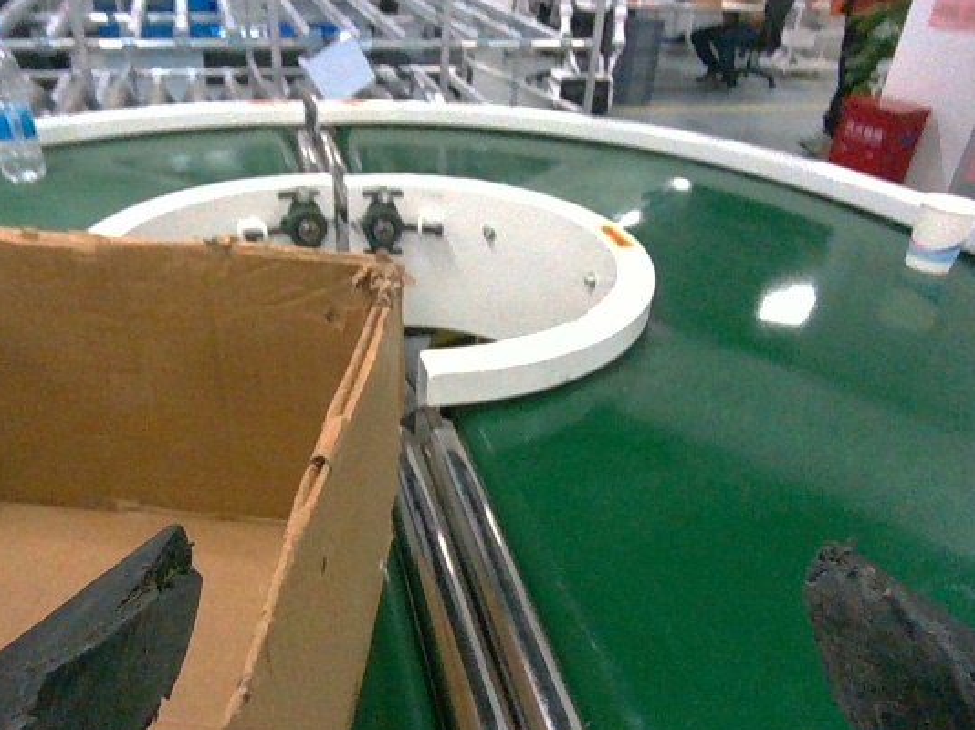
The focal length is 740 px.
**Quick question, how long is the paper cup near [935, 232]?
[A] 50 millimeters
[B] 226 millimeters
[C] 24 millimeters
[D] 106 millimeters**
[D]

